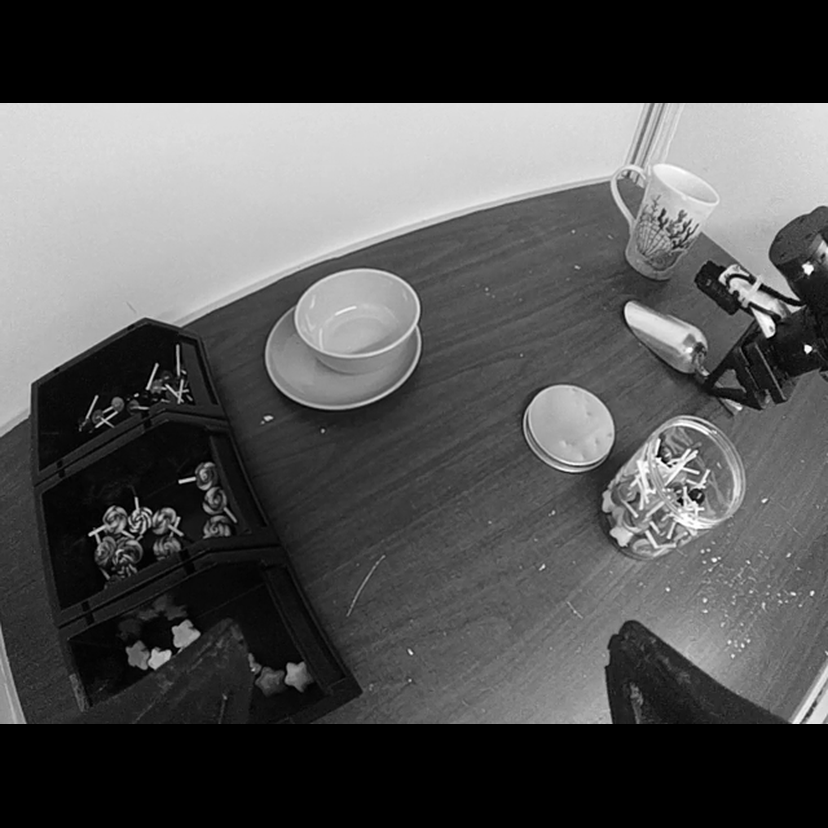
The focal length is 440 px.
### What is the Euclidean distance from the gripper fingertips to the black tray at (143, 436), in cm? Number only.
29.7

